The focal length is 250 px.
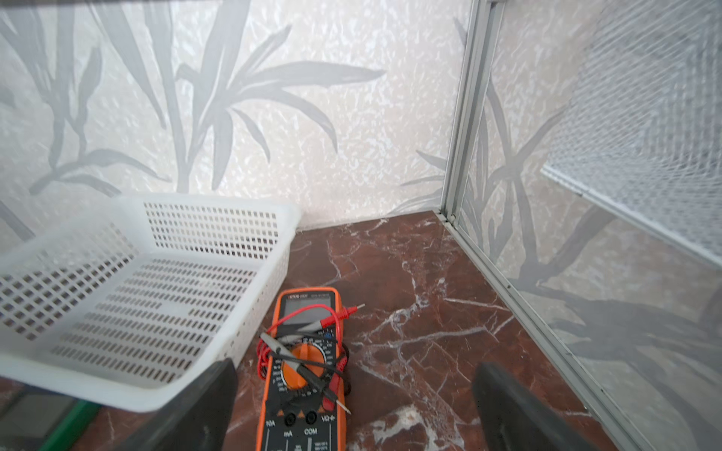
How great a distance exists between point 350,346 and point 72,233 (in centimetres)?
44.2

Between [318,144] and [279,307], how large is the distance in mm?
285

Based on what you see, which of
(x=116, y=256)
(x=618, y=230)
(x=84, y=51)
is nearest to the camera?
(x=618, y=230)

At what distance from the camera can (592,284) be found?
0.31 metres

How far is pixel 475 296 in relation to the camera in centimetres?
36.4

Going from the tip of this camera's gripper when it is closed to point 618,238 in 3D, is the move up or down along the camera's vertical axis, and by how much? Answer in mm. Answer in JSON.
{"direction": "up", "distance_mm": 39}

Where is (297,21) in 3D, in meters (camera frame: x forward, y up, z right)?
(0.373, 0.281, -0.080)

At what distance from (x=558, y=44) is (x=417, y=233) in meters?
0.31

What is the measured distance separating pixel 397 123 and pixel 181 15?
0.35m

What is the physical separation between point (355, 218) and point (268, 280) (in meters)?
0.32

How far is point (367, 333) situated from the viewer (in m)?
0.33

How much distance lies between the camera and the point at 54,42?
13.27 inches

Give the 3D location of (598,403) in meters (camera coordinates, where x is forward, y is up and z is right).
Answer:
(0.297, -0.193, 0.289)

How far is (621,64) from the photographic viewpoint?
0.23m

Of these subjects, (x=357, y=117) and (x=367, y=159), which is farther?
(x=367, y=159)

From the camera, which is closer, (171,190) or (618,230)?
(618,230)

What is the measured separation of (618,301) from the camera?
281 millimetres

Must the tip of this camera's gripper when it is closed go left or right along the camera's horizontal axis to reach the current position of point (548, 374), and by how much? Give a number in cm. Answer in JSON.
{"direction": "right", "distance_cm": 21.6}

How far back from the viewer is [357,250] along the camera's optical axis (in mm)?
455

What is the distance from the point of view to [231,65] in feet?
1.26

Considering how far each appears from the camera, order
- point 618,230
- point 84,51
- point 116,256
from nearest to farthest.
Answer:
point 618,230
point 84,51
point 116,256

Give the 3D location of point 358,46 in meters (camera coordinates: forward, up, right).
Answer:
(0.403, 0.267, 0.011)

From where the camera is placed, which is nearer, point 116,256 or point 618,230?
point 618,230

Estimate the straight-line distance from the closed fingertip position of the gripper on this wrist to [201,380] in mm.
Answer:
51

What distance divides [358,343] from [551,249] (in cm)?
29.4

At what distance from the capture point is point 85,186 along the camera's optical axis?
1.426 feet

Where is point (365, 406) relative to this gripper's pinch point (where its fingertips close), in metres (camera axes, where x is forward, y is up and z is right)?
(0.172, -0.126, 0.014)
